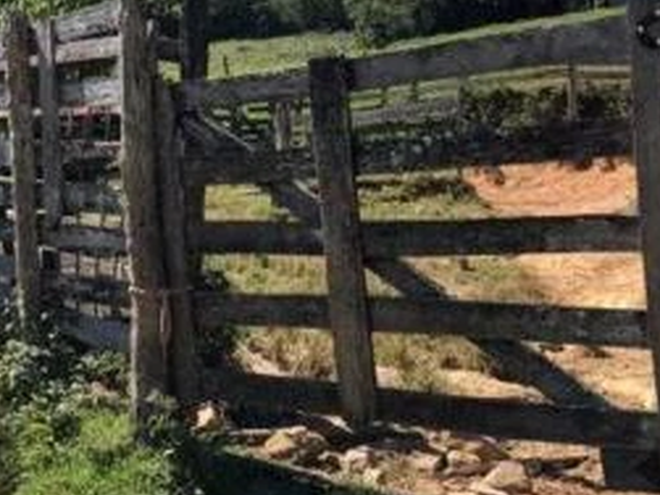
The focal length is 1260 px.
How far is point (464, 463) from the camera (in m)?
6.449
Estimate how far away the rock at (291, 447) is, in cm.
653.5
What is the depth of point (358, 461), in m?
6.387
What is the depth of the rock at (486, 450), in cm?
670.7
